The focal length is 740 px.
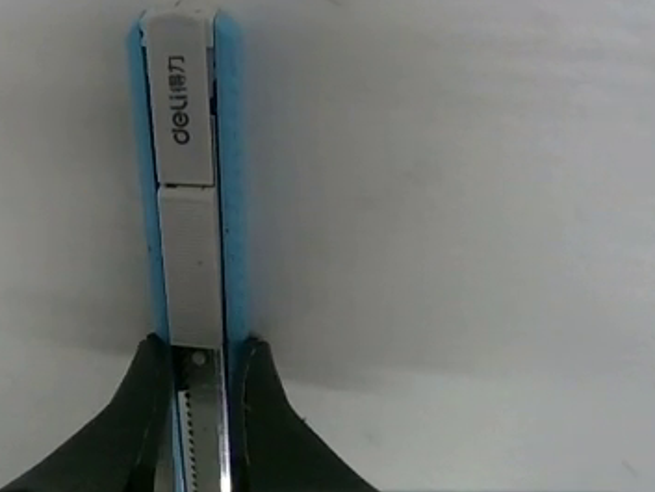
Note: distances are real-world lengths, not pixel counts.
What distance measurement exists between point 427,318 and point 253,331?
3.4 centimetres

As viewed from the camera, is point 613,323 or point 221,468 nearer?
point 221,468

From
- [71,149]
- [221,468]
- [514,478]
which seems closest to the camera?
[221,468]

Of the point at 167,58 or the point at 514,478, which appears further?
the point at 514,478

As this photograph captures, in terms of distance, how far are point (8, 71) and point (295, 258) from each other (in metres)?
0.062

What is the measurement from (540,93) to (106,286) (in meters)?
0.087

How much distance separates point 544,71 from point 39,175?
9.1cm

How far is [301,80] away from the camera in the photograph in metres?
0.124

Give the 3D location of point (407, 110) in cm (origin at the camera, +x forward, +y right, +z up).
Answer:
(12.4, 1.3, 2.2)

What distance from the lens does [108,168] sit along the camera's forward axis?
133 millimetres

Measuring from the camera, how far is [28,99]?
0.128 meters

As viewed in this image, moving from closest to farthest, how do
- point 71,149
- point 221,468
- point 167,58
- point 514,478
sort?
point 221,468 → point 167,58 → point 71,149 → point 514,478

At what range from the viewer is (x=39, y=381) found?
15.6cm

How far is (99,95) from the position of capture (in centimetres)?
12.7

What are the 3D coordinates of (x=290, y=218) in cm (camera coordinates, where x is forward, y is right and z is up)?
(13.4, -0.7, 0.5)

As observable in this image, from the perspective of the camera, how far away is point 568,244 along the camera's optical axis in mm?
132

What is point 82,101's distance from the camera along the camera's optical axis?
5.03 inches

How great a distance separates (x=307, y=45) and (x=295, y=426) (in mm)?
61

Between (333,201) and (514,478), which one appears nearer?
(333,201)

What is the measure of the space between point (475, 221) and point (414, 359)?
3.1 centimetres

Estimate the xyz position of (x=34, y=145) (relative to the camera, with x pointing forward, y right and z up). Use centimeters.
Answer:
(13.2, -5.5, 1.9)

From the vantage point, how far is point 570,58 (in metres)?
0.119

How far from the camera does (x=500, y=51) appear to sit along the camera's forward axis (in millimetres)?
119
